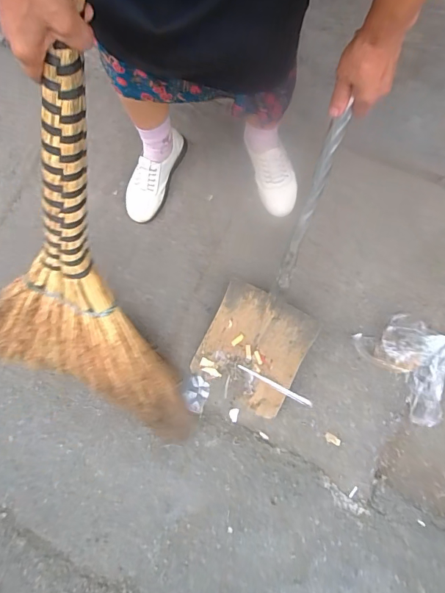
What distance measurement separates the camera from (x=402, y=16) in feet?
1.377

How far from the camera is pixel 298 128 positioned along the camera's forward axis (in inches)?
40.81

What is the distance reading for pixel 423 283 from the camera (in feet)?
2.971

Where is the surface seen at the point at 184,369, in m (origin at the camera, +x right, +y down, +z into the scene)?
(-0.081, 0.157, 0.897)

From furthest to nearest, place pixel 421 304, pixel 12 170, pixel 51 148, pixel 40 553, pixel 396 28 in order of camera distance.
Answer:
pixel 12 170 → pixel 421 304 → pixel 40 553 → pixel 51 148 → pixel 396 28

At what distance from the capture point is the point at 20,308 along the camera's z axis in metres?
0.680

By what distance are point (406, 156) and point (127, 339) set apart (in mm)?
774

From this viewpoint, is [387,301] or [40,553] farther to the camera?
[387,301]

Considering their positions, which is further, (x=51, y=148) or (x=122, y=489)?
(x=122, y=489)

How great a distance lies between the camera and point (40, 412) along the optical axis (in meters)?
0.853

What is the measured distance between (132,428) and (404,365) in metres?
0.552

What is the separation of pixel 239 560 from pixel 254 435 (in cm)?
22.1

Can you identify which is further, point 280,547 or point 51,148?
point 280,547

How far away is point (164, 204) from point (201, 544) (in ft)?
2.371

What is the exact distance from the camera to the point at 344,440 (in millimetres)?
854

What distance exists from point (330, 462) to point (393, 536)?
170 millimetres

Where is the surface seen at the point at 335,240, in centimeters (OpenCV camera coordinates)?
(24.9, -12.2, 91.9)

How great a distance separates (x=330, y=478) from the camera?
2.745 ft

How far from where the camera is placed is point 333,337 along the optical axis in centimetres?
89.7

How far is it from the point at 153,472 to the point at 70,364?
267mm

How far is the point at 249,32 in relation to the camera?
47.5cm

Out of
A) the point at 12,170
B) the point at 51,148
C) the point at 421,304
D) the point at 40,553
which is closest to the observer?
the point at 51,148

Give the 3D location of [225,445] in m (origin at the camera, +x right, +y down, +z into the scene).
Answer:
(0.007, 0.301, 0.849)
